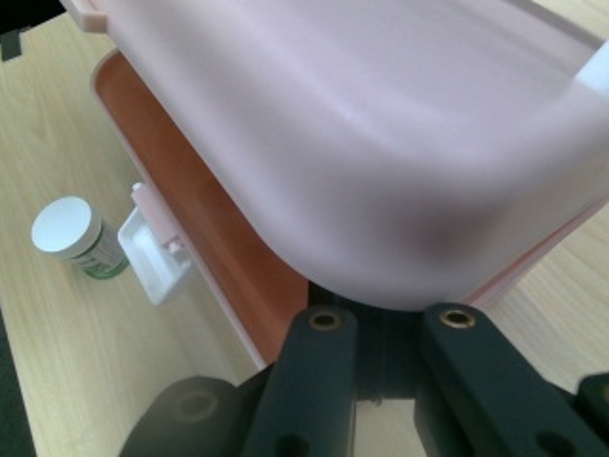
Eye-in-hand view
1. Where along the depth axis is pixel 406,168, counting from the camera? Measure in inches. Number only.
2.6
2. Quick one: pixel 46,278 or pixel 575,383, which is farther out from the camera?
pixel 46,278
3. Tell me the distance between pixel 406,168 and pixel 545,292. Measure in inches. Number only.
9.5
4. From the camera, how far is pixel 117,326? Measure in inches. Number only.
11.7
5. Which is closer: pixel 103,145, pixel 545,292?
pixel 545,292
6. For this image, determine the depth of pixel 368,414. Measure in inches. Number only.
9.6
